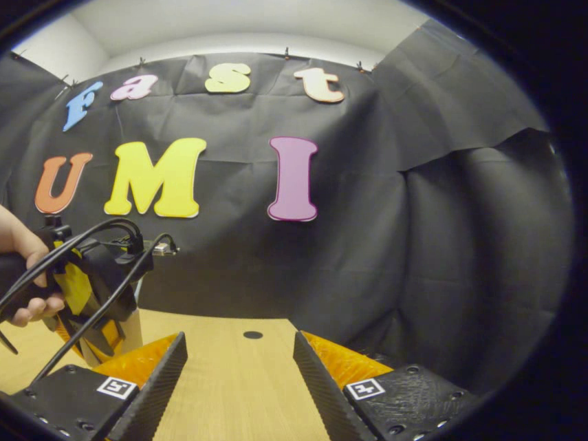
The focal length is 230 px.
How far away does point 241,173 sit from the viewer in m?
0.667

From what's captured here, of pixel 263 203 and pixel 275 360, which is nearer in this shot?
pixel 275 360

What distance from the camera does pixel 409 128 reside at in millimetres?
671

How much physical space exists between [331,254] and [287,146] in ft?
1.369

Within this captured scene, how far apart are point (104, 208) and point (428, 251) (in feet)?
3.603

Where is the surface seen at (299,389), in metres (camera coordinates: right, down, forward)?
(0.034, 0.345, 0.288)

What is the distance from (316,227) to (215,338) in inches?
18.91

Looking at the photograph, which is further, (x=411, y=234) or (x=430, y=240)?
(x=411, y=234)

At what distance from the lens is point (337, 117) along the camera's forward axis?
0.735 m

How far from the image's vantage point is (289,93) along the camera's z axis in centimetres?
76.9

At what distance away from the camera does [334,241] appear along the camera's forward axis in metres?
0.710

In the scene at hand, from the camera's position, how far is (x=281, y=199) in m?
0.663

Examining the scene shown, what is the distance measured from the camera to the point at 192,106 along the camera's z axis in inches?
27.63

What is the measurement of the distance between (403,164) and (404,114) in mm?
235

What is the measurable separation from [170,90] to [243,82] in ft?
1.062

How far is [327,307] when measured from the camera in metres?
0.694

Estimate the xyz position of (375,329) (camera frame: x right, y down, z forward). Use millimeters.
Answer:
(329, 443, 686)

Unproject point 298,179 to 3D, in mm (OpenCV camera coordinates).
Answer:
(18, -143, 676)

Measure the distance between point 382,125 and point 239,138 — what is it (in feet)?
1.838

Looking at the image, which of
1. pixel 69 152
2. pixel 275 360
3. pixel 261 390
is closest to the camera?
pixel 261 390

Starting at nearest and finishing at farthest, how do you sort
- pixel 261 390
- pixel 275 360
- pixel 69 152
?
1. pixel 261 390
2. pixel 275 360
3. pixel 69 152

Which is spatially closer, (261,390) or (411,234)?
(261,390)

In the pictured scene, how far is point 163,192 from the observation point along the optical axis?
61.3 centimetres
